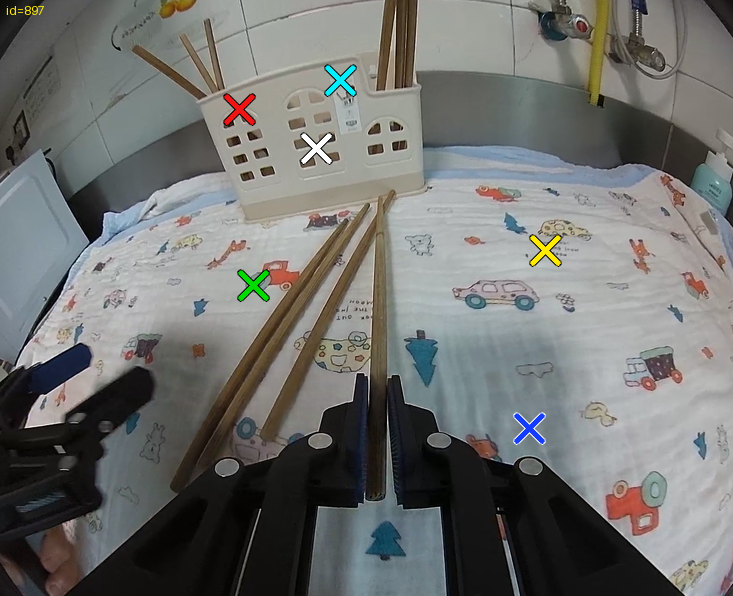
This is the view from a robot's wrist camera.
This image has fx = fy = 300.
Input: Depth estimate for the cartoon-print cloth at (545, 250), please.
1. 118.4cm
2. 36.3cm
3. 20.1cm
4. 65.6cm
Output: 3
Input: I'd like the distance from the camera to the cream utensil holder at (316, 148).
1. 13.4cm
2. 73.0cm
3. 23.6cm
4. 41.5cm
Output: 3
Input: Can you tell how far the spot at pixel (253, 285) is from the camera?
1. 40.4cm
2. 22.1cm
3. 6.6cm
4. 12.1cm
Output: 2
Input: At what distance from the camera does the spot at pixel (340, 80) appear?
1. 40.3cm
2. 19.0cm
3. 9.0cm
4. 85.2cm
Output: 2
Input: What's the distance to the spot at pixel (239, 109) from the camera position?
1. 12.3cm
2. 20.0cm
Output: 2
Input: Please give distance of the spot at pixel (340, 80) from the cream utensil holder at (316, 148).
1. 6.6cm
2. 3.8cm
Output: 1
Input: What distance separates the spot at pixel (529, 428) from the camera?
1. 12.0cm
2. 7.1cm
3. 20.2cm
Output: 1
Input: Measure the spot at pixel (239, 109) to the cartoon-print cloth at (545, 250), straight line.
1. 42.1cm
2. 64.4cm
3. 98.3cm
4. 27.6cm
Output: 4
